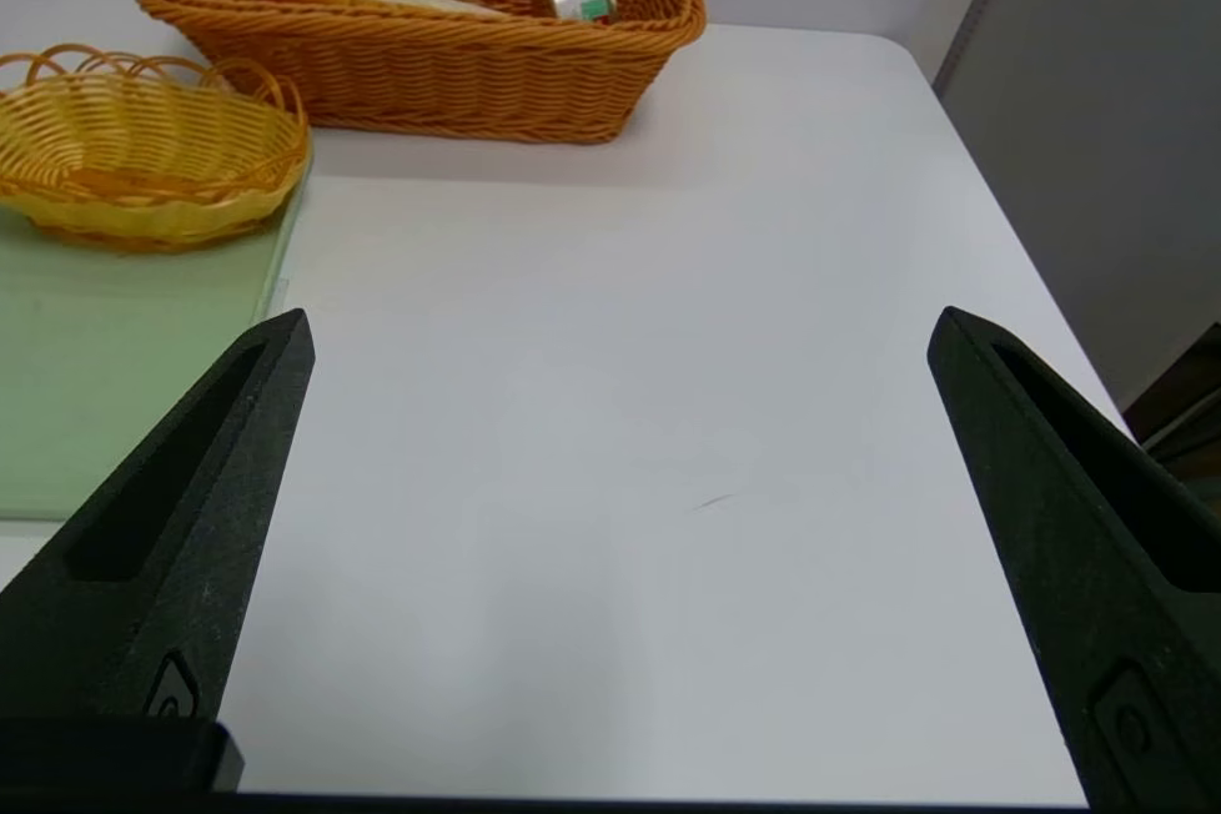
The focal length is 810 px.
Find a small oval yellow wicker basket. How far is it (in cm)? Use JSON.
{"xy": [117, 141], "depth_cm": 42.6}
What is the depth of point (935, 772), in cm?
26.8
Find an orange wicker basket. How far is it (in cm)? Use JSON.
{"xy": [411, 73], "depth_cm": 43.3}
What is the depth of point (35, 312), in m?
0.370
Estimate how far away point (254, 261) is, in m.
0.401
